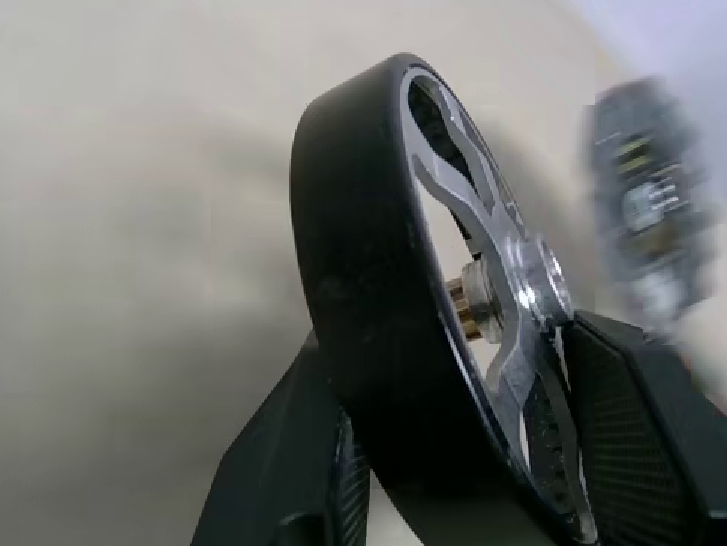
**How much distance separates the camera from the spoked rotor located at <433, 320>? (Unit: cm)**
6.4 centimeters

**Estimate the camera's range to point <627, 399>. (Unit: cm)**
6.9 centimeters

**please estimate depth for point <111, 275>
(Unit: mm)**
109 millimeters

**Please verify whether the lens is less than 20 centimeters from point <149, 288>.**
yes

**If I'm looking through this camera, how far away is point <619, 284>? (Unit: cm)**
18.8 centimeters

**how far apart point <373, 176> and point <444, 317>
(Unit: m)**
0.019 meters

